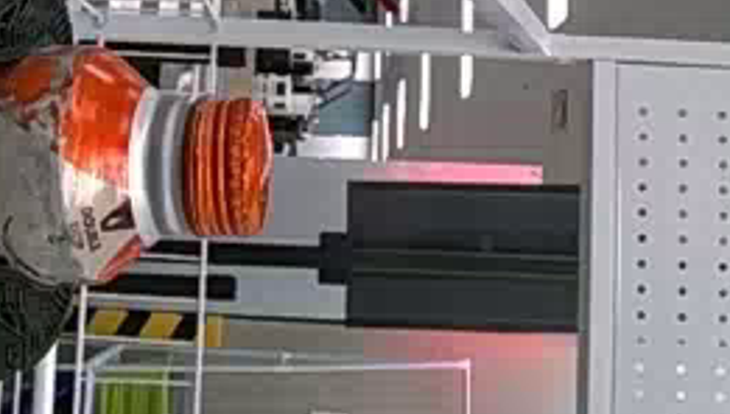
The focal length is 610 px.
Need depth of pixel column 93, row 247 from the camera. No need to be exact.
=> 12 centimeters
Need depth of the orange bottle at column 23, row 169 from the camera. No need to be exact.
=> 11 centimeters
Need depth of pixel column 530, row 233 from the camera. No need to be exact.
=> 141 centimeters
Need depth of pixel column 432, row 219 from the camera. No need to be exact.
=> 140 centimeters
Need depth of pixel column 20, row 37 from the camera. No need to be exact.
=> 12 centimeters
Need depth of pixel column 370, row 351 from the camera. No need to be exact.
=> 199 centimeters
